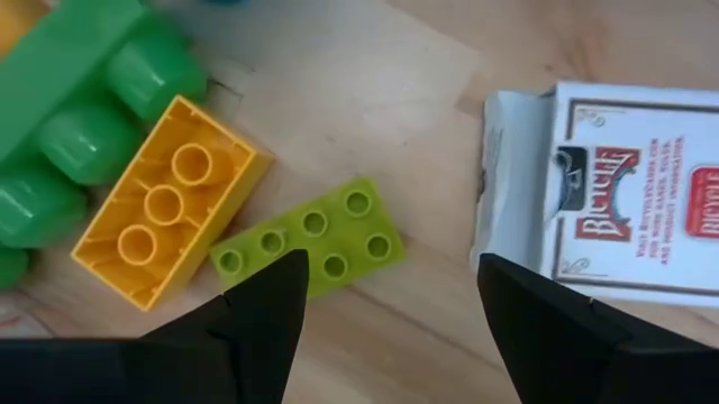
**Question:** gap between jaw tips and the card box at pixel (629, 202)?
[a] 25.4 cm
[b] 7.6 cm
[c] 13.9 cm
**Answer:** b

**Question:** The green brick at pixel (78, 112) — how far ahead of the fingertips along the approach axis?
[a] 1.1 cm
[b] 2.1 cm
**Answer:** b

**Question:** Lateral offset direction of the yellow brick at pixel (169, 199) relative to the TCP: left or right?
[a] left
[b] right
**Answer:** a

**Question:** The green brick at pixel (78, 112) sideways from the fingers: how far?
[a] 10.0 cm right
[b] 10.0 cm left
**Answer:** b

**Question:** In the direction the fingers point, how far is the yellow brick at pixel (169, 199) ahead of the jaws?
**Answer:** 1.7 cm

